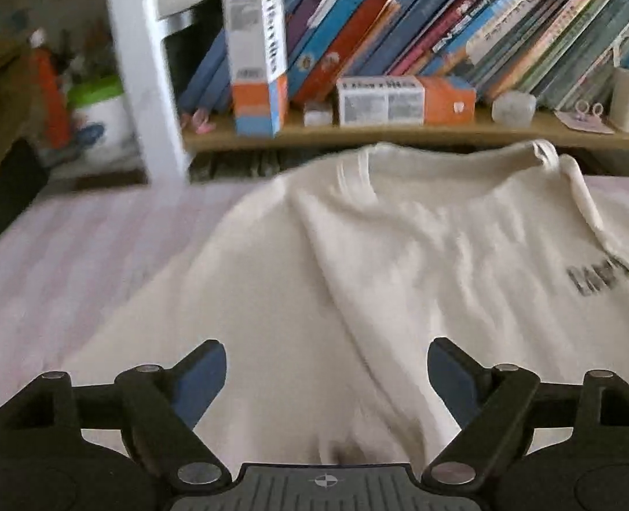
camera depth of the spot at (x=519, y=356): 23.9 centimeters
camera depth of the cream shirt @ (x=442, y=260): 31.3 centimeters
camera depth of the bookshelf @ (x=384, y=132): 42.6 centimeters
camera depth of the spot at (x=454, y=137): 42.6 centimeters
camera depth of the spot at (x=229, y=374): 24.9 centimeters
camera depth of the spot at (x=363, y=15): 41.3 centimeters
